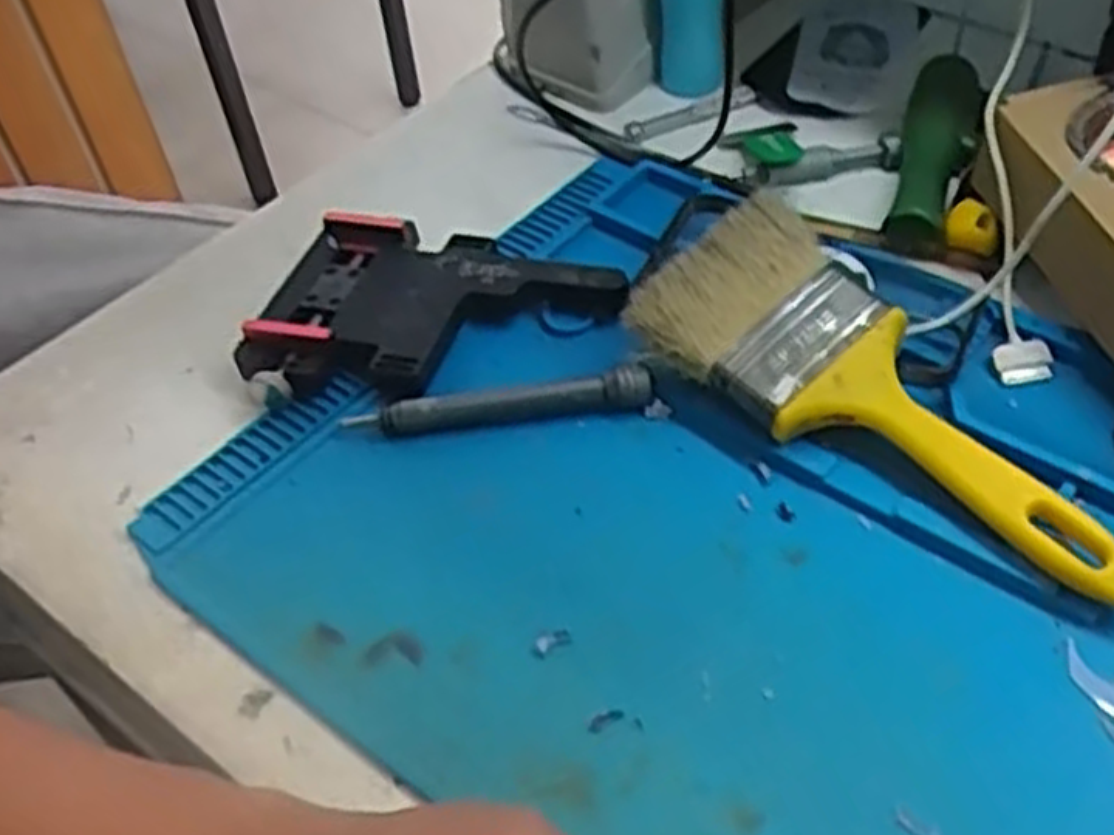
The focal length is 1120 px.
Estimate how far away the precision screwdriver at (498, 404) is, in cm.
47.2
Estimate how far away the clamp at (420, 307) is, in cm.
50.3
